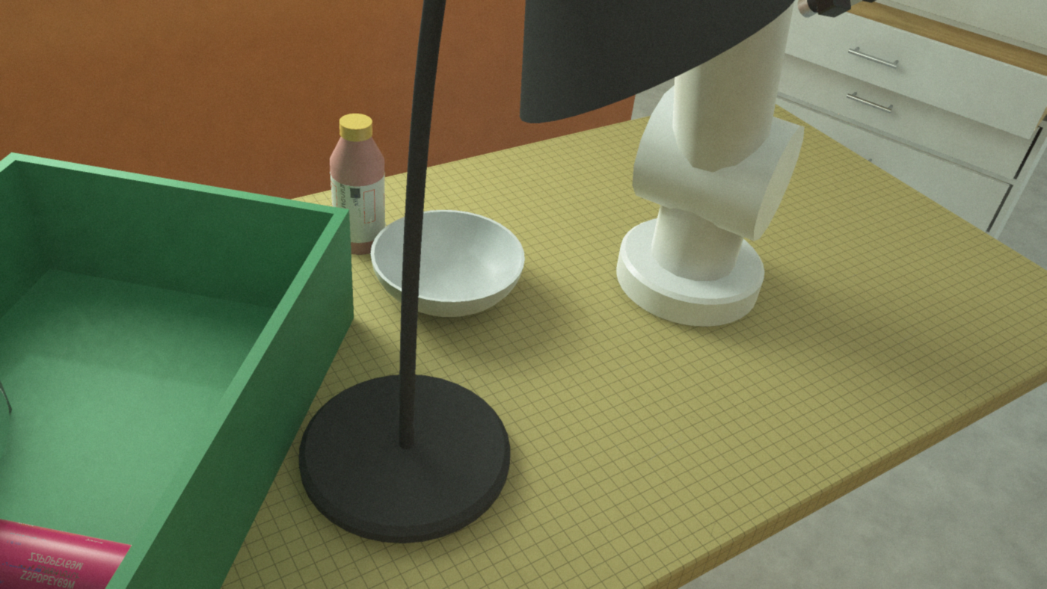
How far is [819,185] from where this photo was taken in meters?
1.068

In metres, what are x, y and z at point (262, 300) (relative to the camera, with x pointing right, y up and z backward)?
(-0.239, -0.005, -0.797)

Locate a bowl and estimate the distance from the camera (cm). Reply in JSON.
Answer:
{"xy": [452, 262], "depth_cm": 87.5}

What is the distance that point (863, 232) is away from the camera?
0.994 meters

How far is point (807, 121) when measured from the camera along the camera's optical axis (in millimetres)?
2349

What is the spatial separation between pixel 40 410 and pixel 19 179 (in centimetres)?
21.0

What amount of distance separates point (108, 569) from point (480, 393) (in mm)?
316

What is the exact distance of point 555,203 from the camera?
98.5 centimetres

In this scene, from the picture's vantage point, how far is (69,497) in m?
0.625

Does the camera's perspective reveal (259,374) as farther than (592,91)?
Yes

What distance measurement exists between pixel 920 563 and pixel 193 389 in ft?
4.596

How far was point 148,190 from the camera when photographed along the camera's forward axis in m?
0.740

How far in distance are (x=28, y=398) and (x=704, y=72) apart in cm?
58.7

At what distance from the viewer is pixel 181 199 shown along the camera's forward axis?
2.429ft

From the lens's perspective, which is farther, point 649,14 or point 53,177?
point 53,177

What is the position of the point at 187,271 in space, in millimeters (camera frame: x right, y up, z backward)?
(-304, 21, -791)

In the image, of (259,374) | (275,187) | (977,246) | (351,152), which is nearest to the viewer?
(259,374)

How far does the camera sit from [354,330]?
79.2 cm
